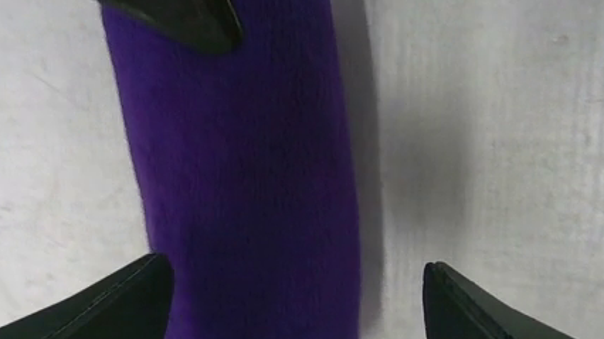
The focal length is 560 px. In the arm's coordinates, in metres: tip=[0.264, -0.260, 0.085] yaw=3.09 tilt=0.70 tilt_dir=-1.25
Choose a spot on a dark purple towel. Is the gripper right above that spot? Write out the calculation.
Dark purple towel: at (238, 134)
Going straight down, the gripper lands at: (324, 242)
Offset right in the image: about -0.022 m
Offset up in the image: about 0.035 m
Image right, in the arm's axes = (cos(yaw), sin(yaw)) = (cos(3.09), sin(3.09)) = (-0.999, 0.052)
Image up, in the arm's axes = (-sin(yaw), cos(yaw)) = (-0.052, -0.999)
Move = offset right * image right + offset up * image up = -0.022 * (-0.999, 0.052) + 0.035 * (-0.052, -0.999) = (0.020, -0.036) m
New position = tip + move = (0.264, -0.260) + (0.020, -0.036) = (0.284, -0.296) m
Length of the move = sqrt(0.020^2 + (-0.036)^2) = 0.041 m
Lined up (within 0.02 m)? 0.041 >= 0.02, so no
